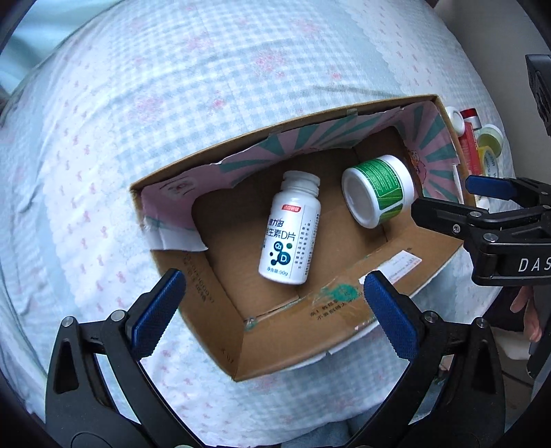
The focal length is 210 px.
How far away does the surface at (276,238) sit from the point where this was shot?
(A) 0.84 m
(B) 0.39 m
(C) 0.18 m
C
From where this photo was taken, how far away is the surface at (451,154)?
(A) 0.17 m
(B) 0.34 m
A
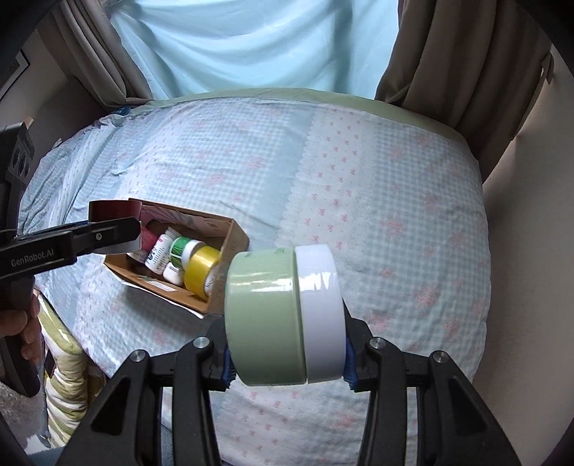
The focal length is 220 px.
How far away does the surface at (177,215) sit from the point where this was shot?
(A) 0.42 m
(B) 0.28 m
A
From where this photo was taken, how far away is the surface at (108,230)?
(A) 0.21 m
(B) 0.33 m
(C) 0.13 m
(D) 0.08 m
C
